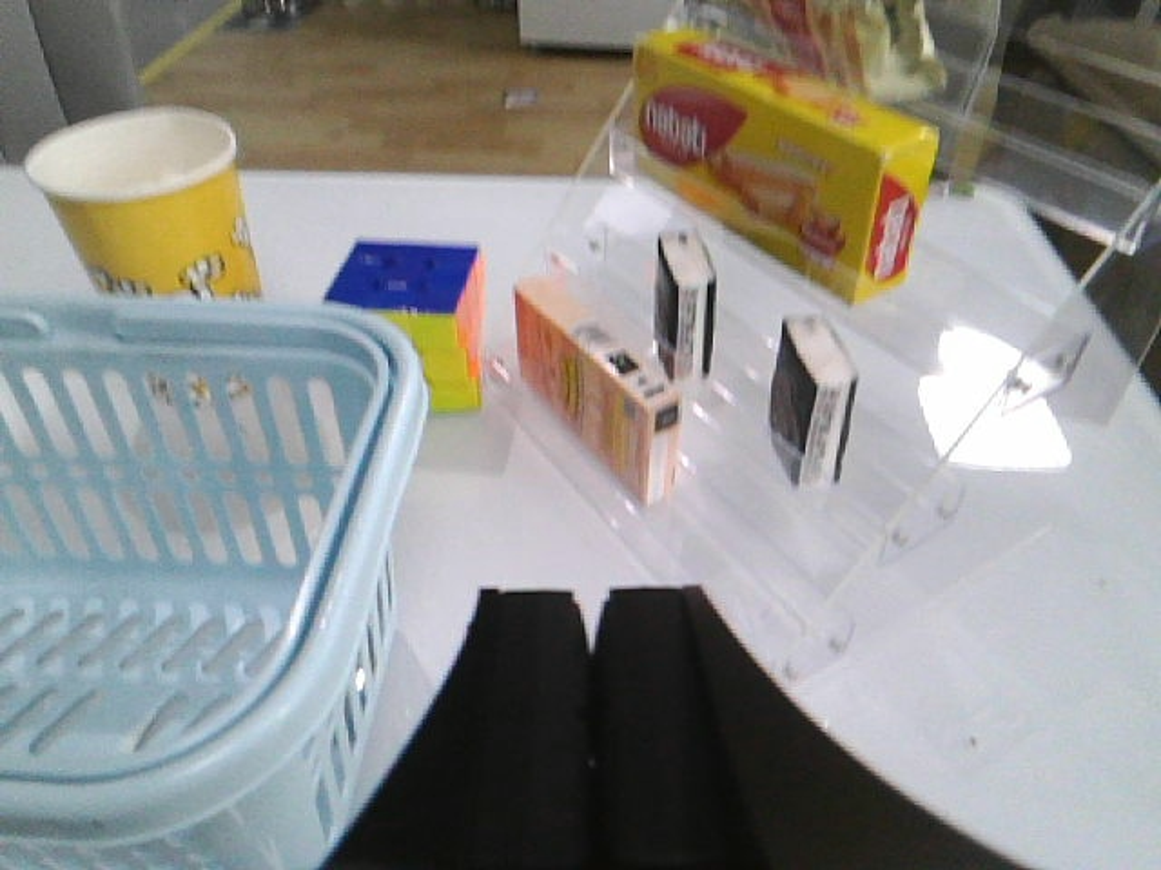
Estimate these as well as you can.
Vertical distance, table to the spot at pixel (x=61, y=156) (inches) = 6.6
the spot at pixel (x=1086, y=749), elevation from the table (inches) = 0.0
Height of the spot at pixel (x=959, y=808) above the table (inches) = 0.0
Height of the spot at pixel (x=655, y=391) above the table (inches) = 3.4
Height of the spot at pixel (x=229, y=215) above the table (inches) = 5.4
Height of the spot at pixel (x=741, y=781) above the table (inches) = 13.1
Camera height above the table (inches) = 16.0
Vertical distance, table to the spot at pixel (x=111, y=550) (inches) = 1.2
